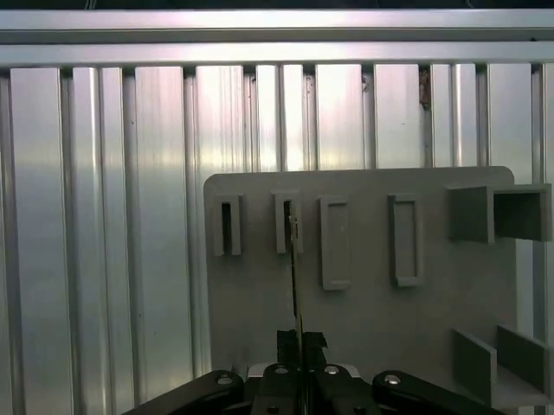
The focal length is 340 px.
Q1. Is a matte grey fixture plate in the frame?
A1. yes

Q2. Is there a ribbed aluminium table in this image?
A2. yes

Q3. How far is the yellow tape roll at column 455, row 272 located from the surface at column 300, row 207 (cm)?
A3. yellow tape roll not visible

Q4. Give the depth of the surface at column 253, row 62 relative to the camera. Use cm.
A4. ~22.9 cm

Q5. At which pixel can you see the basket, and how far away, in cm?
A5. basket not visible

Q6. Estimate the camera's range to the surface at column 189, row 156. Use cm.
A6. ~22.8 cm

